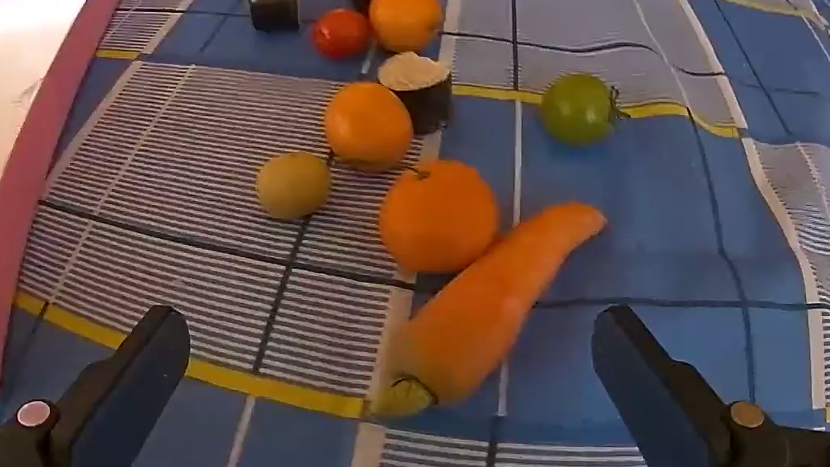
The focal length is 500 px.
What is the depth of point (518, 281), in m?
0.144
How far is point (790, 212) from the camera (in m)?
0.175
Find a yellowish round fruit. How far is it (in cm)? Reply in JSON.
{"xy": [292, 184], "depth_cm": 17.6}
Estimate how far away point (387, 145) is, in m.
0.189
